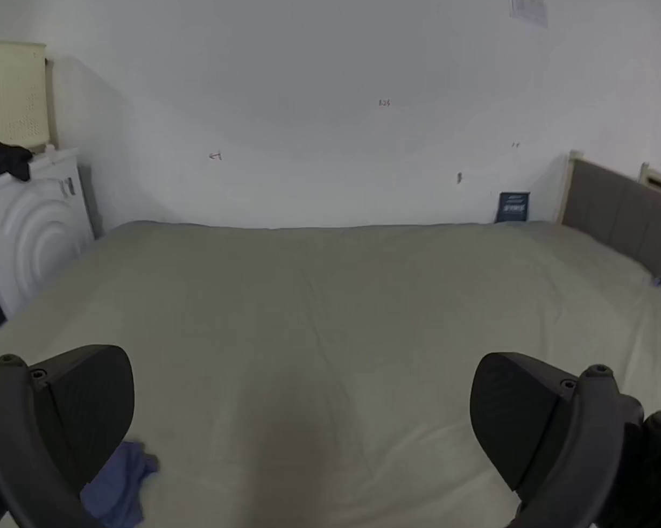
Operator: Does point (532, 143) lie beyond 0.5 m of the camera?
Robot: Yes.
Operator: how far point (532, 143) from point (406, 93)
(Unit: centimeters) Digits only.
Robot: 62.9
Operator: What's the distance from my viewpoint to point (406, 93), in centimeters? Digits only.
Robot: 97.3
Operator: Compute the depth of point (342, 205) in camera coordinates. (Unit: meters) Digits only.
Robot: 1.167
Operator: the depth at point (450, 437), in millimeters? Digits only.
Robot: 417
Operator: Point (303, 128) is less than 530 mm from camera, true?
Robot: No.
